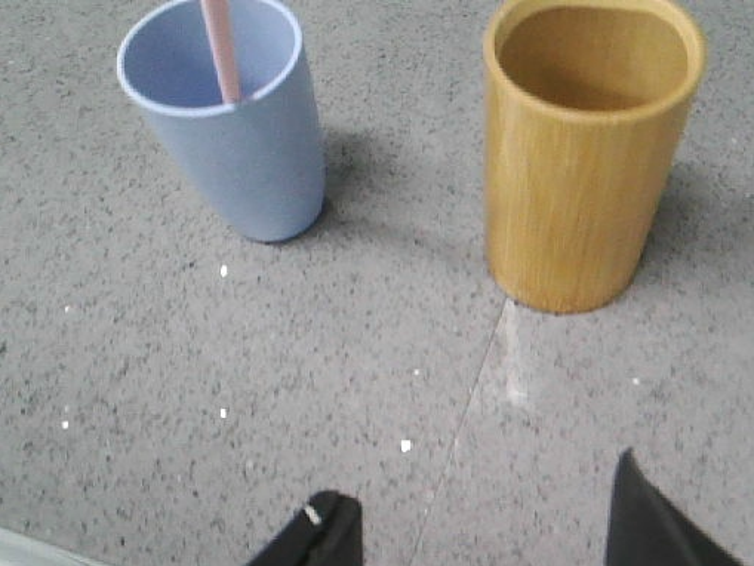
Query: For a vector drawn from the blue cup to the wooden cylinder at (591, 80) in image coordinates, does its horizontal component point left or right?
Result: right
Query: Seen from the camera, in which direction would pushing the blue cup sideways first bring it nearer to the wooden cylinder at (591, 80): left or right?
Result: right
